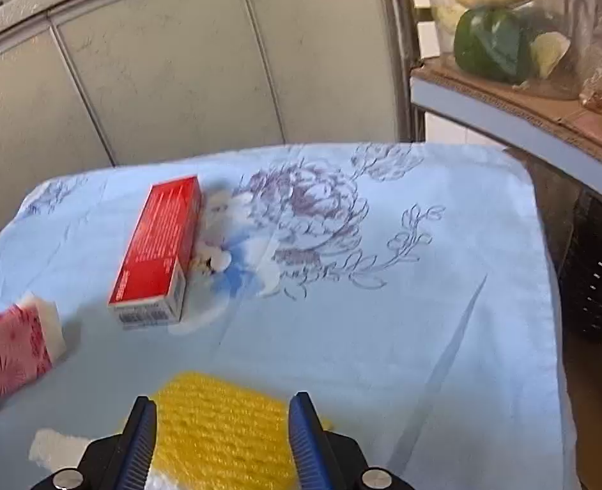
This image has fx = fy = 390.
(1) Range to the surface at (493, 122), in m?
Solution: About 0.376 m.
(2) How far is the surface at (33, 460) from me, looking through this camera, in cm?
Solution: About 15.1 cm.
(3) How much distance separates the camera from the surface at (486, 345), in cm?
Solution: About 17.9 cm.
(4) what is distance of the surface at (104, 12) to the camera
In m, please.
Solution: About 0.607 m.
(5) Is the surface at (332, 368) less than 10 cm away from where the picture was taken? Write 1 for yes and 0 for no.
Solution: 0
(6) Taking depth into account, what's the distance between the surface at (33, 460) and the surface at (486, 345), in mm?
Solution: About 246 mm.
